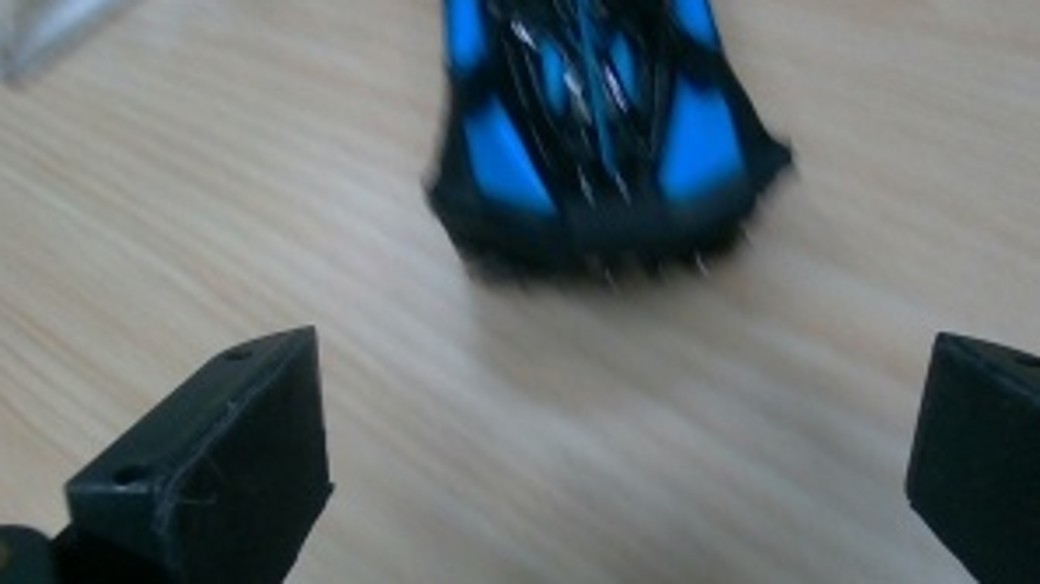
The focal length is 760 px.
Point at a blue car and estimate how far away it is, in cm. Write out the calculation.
Position in the image: (611, 159)
Opposite edges: (453, 94), (747, 94)
Apparent span = 747 − 453 = 294 px
Real span ≈ 6.2 cm
Depth = focal length × real span / apparent span = 760 × 6.2 / 294 = 16.0 cm
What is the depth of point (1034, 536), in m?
0.08
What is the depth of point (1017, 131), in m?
0.18
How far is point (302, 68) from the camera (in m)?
0.21
